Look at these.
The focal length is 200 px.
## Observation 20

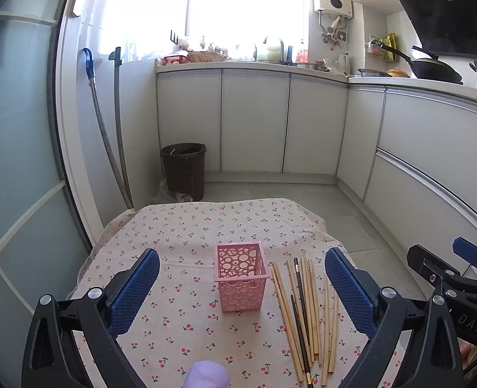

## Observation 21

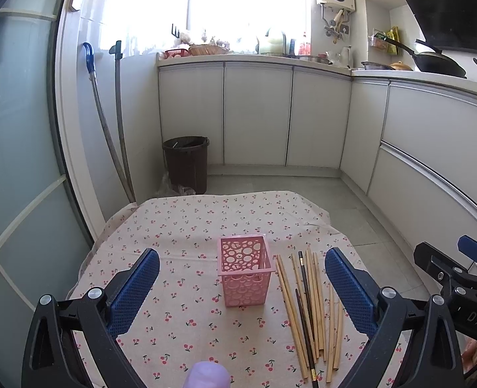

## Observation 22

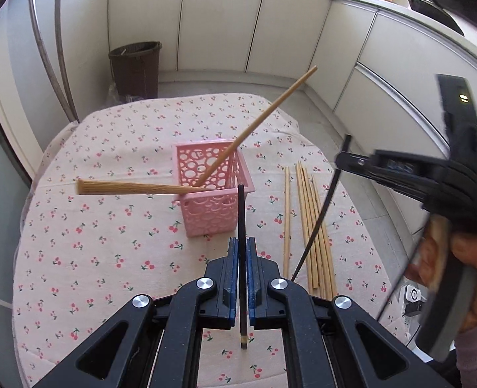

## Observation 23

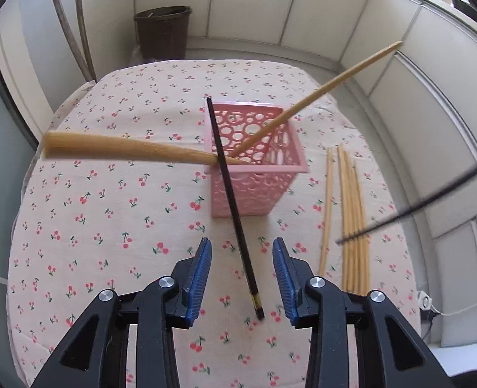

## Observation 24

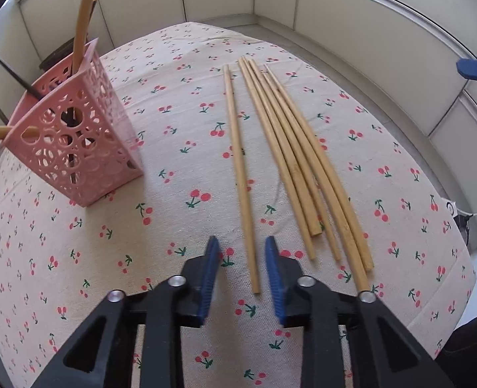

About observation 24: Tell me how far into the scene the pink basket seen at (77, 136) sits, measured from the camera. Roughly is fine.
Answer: 9 cm
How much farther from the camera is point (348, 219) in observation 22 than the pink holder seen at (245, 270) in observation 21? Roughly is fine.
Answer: 6 cm
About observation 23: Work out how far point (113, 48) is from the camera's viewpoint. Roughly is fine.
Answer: 59 cm
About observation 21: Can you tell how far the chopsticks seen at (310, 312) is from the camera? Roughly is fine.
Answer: 29 cm
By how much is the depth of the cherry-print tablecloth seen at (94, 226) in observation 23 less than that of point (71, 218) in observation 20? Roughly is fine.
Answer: 17 cm
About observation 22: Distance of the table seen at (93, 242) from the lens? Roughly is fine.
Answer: 23 cm
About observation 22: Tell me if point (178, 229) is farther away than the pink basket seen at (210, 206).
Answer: Yes
